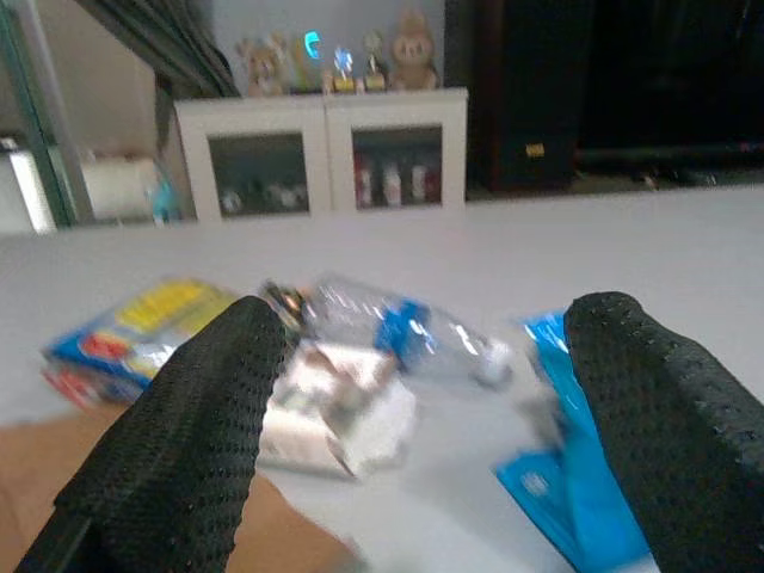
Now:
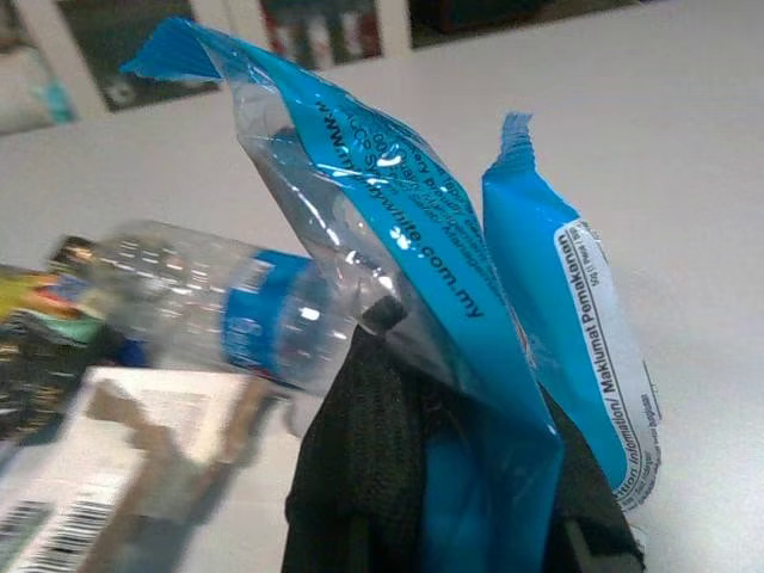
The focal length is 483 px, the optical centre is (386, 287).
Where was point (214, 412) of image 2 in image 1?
[368, 366]
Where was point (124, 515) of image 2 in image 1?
[331, 398]
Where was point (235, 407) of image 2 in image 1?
[379, 365]
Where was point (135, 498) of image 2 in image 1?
[334, 394]
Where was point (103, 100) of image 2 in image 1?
[219, 207]
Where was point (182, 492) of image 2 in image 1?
[353, 399]
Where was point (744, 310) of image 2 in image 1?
hidden
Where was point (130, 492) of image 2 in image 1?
[333, 390]
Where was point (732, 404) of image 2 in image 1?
hidden
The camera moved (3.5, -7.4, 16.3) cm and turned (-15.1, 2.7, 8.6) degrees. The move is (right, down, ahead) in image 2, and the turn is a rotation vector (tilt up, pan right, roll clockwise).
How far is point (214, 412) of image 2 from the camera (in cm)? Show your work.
In image 1: (368, 366)
Lens distortion: small
With the camera's turn undone = (368, 366) rotated by (15.1, -2.7, -8.6) degrees = (348, 242)
Parallax in y = 242 - 412 = -170 px
Pixels from centre = 242 - 287 = -45 px
Depth = (focal length * move down - pixels from centre * move ahead) / parallax = (483 * (-7.4) - (-45) * 16.3) / (-170) = (-3574.2 - (-733.5)) / (-170) = -2840.7 / (-170) = 16.7 cm
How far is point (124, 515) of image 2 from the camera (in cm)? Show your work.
In image 1: (331, 398)
Lens distortion: small
With the camera's turn undone = (331, 398) rotated by (15.1, -2.7, -8.6) degrees = (317, 278)
Parallax in y = 278 - 515 = -237 px
Pixels from centre = 278 - 287 = -9 px
Depth = (focal length * move down - pixels from centre * move ahead) / parallax = (483 * (-7.4) - (-9) * 16.3) / (-237) = (-3574.2 - (-146.7)) / (-237) = -3427.5 / (-237) = 14.5 cm
